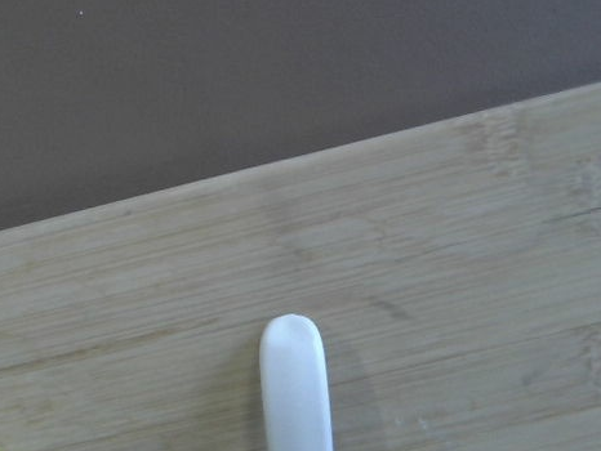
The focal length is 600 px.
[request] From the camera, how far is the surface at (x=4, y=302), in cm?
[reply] 17 centimeters
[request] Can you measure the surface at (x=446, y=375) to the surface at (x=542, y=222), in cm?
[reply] 5 centimeters
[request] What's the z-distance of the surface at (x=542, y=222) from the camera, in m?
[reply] 0.17 meters
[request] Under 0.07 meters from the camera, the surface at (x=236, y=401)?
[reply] nope
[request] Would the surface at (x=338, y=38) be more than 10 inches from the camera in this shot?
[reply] nope
